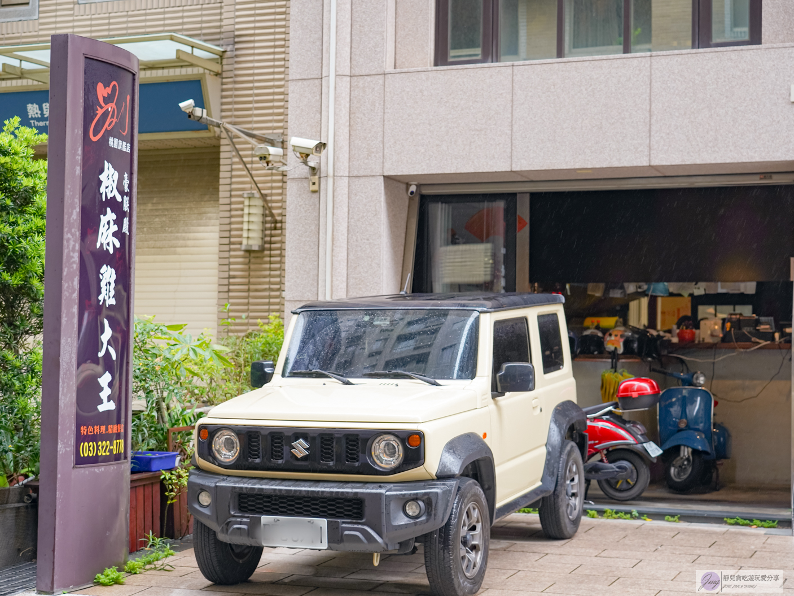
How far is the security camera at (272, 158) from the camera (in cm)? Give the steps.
Endpoints: (255, 147), (286, 170)
Physical size ≈ 42.3 cm
Apparent size = √((286 - 255)² + (170 - 147)²) = 39 px
Focal length ≈ 960 px
Distance = focal length · physical size / apparent size = 960 · 42.3 / 39 = 1041.2 cm
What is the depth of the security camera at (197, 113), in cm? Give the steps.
Endpoints: (184, 101), (217, 126)
Physical size ≈ 42.4 cm
Apparent size = √((217 - 184)² + (126 - 101)²) = 41 px
Distance = focal length · physical size / apparent size = 960 · 42.4 / 41 = 992.8 cm
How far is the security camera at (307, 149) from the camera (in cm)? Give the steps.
Endpoints: (289, 140), (325, 146)
Physical size ≈ 38.5 cm
Apparent size = √((325 - 289)² + (146 - 140)²) = 36 px
Distance = focal length · physical size / apparent size = 960 · 38.5 / 36 = 1026.7 cm
